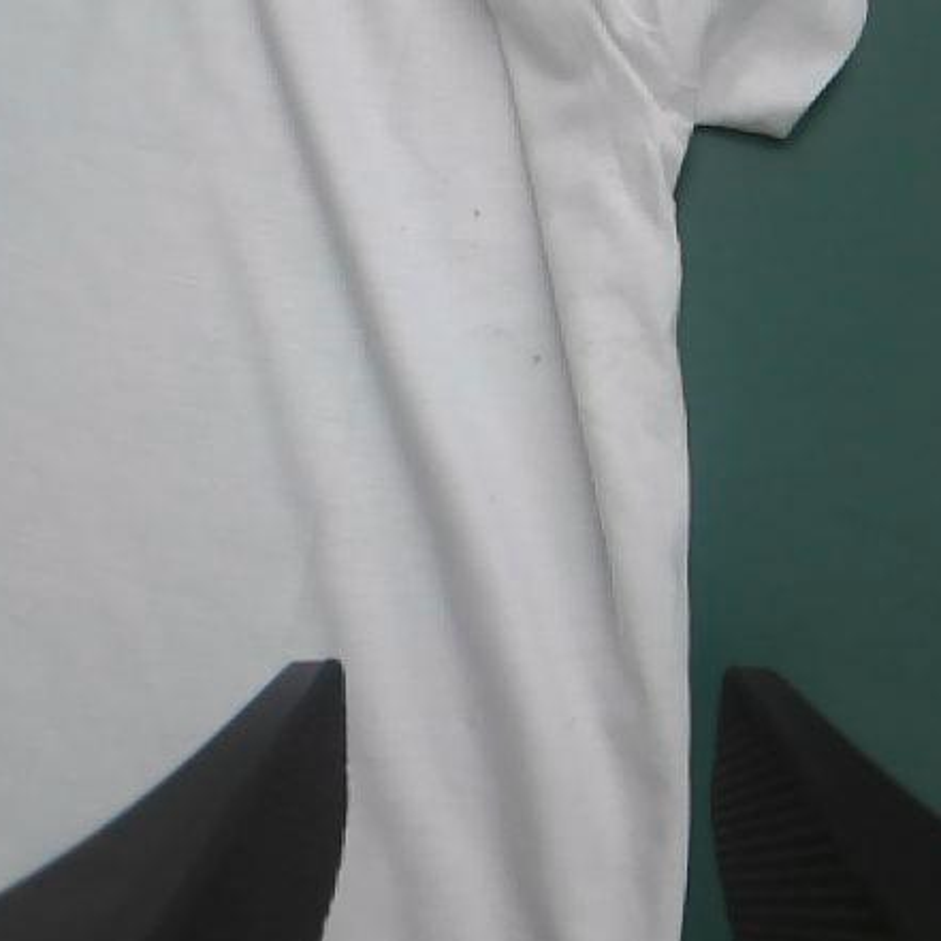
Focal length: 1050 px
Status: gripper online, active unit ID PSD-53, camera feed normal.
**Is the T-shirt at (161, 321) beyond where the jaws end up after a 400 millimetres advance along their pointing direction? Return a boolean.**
false

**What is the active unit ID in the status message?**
The active unit ID is PSD-53.

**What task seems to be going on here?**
Handling a garment, perhaps to fold or flatten it

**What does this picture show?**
A white T-shirt with a few creases lies on a dark green surface, with two dark gripper fingers reaching in from the bottom of the view.

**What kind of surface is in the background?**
A plain dark green surface

